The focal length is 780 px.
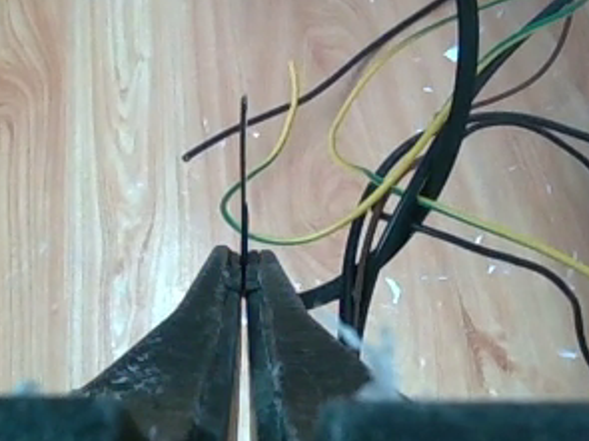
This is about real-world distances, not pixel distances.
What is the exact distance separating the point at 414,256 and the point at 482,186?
0.111 ft

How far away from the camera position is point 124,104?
345mm

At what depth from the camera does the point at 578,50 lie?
11.05 inches

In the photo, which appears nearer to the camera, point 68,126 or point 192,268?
point 192,268

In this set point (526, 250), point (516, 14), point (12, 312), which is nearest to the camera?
point (526, 250)

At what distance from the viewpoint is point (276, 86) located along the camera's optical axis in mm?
320

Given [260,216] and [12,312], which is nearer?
[260,216]

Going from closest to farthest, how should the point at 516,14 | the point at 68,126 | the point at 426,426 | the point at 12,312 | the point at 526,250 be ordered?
the point at 426,426
the point at 526,250
the point at 516,14
the point at 12,312
the point at 68,126

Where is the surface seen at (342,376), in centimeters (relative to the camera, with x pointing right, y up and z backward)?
(0.5, -1.7, -8.7)

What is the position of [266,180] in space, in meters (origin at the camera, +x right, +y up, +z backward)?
(-0.011, 0.016, -0.303)

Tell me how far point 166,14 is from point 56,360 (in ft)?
0.543

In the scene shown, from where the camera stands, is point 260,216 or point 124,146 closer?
point 260,216

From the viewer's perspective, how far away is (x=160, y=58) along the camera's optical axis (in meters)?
0.349

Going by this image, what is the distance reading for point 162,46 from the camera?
0.352 metres

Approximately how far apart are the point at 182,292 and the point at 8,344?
7.8cm

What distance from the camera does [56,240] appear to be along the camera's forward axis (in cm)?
32.6

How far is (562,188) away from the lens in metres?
0.262

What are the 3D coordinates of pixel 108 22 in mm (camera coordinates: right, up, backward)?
(-91, 97, -370)

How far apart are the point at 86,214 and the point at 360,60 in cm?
13.1

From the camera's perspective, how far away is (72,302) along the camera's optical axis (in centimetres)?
31.0

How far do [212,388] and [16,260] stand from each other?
0.269 m

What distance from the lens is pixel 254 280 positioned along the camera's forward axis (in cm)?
12.5

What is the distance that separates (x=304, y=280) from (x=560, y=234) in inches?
3.44
